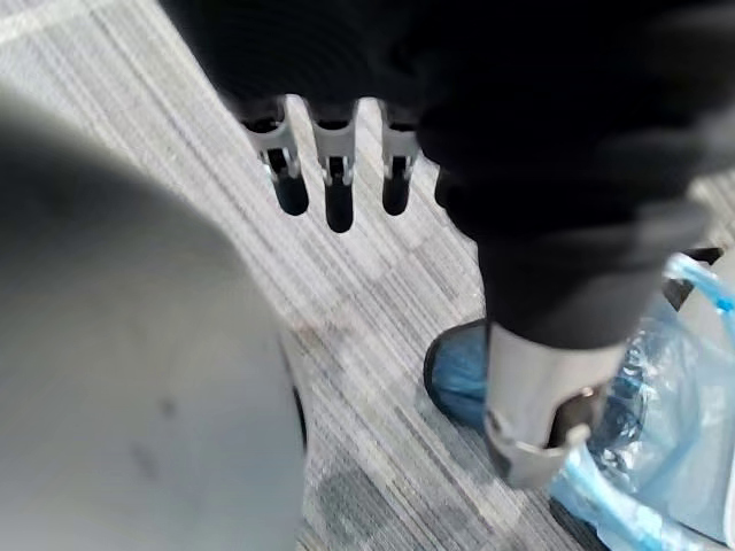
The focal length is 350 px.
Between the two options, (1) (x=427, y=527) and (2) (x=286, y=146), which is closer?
(2) (x=286, y=146)

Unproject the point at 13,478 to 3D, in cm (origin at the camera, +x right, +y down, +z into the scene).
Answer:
(-15.1, 7.9, 14.0)

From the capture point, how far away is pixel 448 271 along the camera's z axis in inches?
24.79

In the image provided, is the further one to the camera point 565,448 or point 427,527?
point 427,527

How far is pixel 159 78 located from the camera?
542 millimetres

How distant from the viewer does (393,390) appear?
0.558 metres

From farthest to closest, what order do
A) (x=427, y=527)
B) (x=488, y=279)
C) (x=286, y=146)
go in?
(x=427, y=527) > (x=286, y=146) > (x=488, y=279)

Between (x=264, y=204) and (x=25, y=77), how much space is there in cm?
36.9

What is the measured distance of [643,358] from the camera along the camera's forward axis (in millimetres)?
420

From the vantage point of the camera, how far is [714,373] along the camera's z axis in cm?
37.4

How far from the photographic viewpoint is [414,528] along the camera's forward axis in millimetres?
528

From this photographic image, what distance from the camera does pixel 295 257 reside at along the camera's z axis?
551mm

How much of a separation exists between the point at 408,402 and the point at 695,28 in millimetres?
567

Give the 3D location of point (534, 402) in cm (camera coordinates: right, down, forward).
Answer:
(3.1, 2.3, 6.8)

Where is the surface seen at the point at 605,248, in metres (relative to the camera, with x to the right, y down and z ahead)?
(0.032, -0.005, 0.048)

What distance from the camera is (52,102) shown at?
1.602 ft

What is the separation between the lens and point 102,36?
52.8 cm

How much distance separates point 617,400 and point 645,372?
0.158ft

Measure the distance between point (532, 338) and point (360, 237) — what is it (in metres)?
0.542

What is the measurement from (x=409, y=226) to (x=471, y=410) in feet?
1.054

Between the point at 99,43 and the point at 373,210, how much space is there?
488 mm

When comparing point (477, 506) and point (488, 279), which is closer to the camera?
point (488, 279)

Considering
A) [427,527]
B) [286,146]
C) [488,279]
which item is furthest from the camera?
[427,527]
